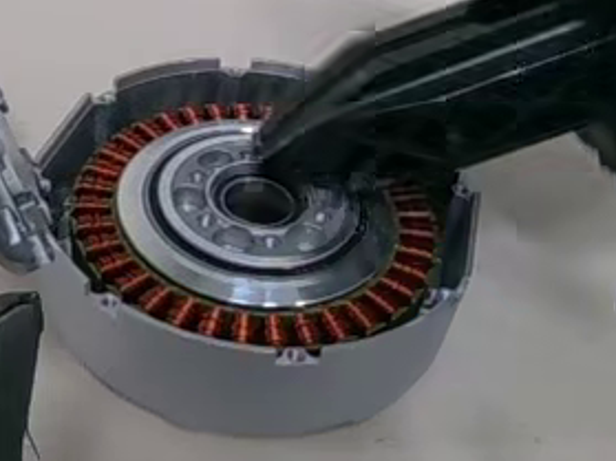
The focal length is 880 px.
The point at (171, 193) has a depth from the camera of 7 inches.
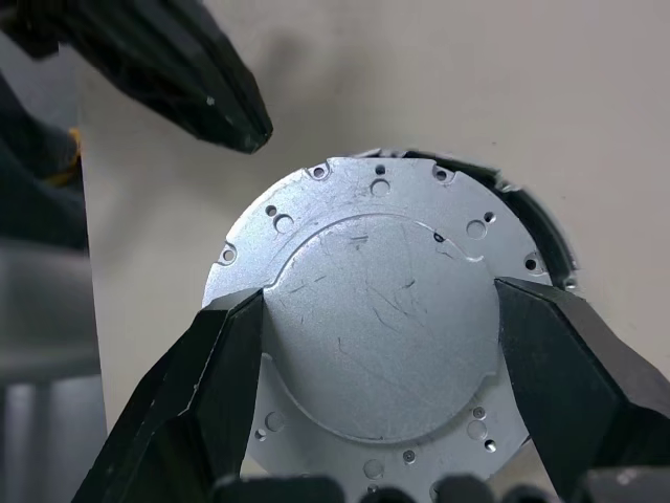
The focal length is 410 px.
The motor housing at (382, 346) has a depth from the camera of 4 inches.
